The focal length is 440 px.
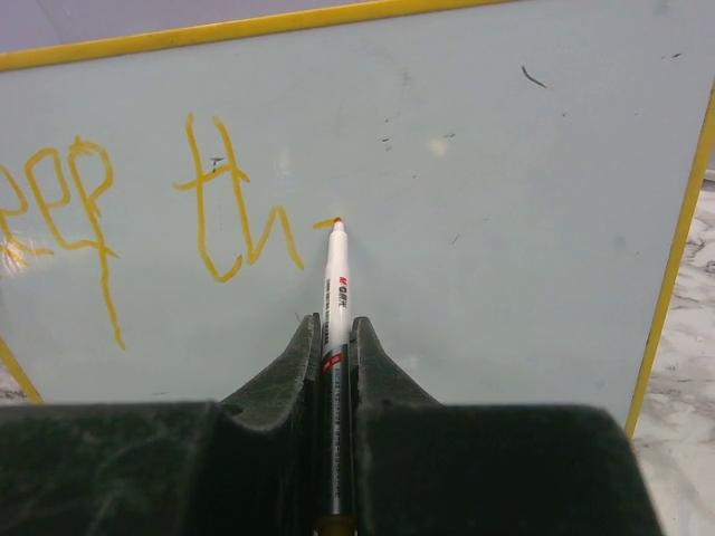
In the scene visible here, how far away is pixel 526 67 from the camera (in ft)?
0.57

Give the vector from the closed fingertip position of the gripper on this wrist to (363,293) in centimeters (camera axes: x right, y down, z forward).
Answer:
(0.7, -0.9, 7.1)

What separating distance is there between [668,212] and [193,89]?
8.59 inches

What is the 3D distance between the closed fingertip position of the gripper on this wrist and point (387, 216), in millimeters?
72

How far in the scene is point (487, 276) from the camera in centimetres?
21.7

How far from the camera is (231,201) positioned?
19.5 centimetres

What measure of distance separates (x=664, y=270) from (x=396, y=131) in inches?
6.09

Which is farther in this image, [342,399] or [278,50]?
[278,50]

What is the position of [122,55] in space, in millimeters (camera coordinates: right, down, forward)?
(-90, -81, 163)

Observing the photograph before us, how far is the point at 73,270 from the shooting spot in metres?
0.20

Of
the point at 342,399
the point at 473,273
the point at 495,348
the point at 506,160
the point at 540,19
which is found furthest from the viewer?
the point at 495,348

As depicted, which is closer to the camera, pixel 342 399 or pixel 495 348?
pixel 342 399

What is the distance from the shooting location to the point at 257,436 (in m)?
0.04

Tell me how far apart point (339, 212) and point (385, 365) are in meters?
0.11

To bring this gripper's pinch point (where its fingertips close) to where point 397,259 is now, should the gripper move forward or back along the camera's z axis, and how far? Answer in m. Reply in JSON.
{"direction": "forward", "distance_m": 0.063}

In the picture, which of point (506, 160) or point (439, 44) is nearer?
point (439, 44)

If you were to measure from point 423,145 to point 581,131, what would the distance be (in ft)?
0.22

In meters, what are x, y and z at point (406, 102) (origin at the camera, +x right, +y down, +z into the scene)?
(0.018, -0.069, 0.179)

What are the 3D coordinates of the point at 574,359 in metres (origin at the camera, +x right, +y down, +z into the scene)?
(0.120, 0.049, 0.243)

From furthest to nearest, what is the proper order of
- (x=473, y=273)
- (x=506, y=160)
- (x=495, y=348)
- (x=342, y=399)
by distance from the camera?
(x=495, y=348)
(x=473, y=273)
(x=506, y=160)
(x=342, y=399)

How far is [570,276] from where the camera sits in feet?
0.72

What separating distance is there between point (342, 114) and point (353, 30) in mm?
31

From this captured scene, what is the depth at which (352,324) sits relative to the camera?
0.468ft

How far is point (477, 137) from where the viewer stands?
0.613 ft

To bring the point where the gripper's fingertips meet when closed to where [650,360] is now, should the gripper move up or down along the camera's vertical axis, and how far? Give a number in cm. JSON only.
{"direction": "down", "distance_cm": 3.1}

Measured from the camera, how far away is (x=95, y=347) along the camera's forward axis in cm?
22.5

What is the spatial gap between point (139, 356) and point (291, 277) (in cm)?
9.4
